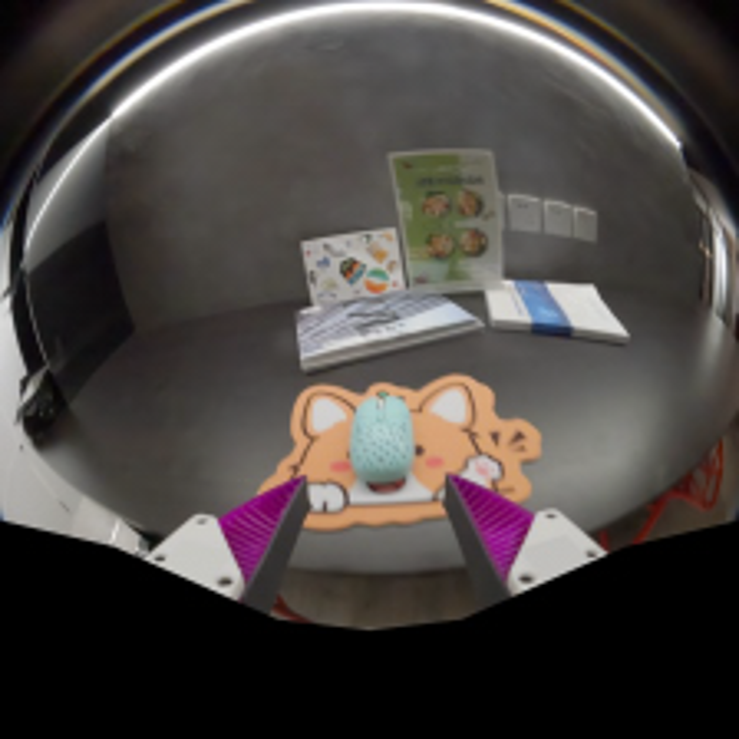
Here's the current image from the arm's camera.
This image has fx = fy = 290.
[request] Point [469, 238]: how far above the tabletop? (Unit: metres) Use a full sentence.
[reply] Measured up from the tabletop, point [469, 238] is at 0.131 m.
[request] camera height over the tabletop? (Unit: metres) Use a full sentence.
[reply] The camera is 0.226 m above the tabletop.
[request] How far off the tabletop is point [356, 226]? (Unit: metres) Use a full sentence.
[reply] Relative to the tabletop, the height of point [356, 226] is 0.160 m.
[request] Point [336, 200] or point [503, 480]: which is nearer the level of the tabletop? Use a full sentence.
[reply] Of point [336, 200] and point [503, 480], point [503, 480] is lower.
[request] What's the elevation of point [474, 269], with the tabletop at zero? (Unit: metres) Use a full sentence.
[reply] Point [474, 269] is 0.062 m above the tabletop.
